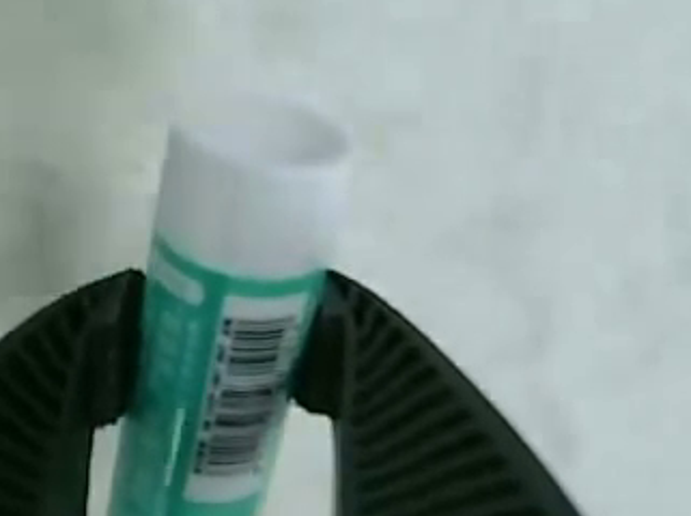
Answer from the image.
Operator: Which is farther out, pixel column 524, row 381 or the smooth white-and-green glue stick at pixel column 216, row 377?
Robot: Pixel column 524, row 381
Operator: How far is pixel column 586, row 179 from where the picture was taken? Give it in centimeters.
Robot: Roughly 18.4 cm
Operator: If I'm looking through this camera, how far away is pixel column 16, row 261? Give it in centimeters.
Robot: Roughly 18.5 cm
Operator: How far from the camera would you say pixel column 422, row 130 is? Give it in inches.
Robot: Roughly 7.0 in
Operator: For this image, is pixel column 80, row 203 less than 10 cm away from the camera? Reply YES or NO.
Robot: NO
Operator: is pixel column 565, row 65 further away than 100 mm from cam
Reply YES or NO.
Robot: YES
